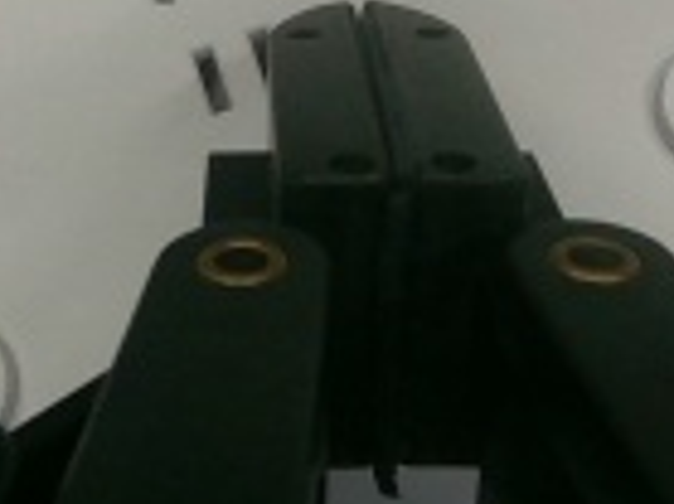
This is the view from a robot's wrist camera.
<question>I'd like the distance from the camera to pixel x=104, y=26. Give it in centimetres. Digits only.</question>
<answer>11.3</answer>
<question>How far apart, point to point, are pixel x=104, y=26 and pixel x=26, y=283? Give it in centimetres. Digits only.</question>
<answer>2.9</answer>
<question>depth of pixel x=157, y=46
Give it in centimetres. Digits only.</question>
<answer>11.2</answer>
